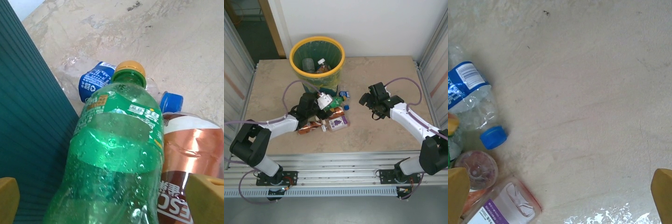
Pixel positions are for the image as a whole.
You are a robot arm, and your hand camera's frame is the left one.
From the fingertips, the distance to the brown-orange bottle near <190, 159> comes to 7 cm.
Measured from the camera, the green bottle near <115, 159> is 10 cm away.
